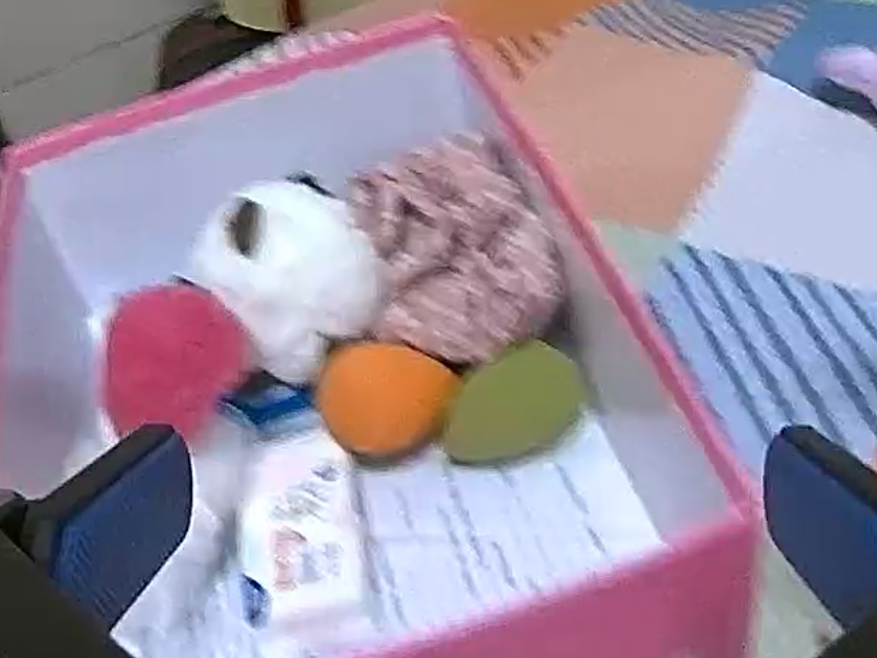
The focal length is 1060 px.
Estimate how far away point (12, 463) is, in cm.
31.4
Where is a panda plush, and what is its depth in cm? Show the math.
Pixel: (286, 269)
Edges: (230, 195), (349, 339)
Apparent size = sqrt((349 - 230)^2 + (339 - 195)^2) = 187 px
Actual size ≈ 6.8 cm
Depth = focal length * actual size / apparent size = 1060 * 6.8 / 187 = 38.5 cm
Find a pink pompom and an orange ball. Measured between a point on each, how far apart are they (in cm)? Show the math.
Pink pompom: pixel (171, 361), depth ≈ 34.2 cm
Orange ball: pixel (386, 399), depth ≈ 37.0 cm
Difference in the image plane ≈ 7.2 cm
Depth difference = 37.0 - 34.2 = 2.8 cm
Straight-line distance = sqrt(difference in the image plane^2 + depth difference^2) = sqrt(7.2^2 + 2.8^2) = 7.7 cm
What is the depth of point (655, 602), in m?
0.23
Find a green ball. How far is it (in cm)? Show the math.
Pixel: (512, 403)
Edges: (486, 364), (537, 455)
Apparent size = sqrt((537 - 486)^2 + (455 - 364)^2) = 104 px
Actual size ≈ 3.8 cm
Depth = focal length * actual size / apparent size = 1060 * 3.8 / 104 = 38.7 cm
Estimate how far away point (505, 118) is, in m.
0.39
